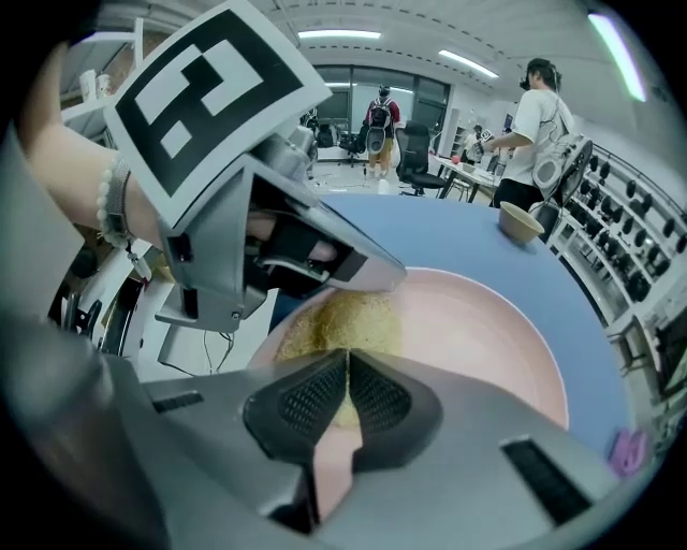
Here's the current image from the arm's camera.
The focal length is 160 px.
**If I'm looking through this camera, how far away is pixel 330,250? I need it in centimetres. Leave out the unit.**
10.1

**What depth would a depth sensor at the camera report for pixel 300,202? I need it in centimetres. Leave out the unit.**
6.9

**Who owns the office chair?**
Can't tell from the photo

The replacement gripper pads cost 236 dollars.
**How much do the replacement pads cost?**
The replacement gripper pads cost 236 dollars.

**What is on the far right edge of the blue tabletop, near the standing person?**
A small bowl

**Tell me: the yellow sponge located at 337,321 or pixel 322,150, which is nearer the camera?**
yellow sponge located at 337,321

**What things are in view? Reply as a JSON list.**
["gripper", "black and white marker", "beaded bracelet", "sponge", "pink plate", "bowl", "blue table", "people", "backpacks", "office chair", "shelves", "ceiling lights"]

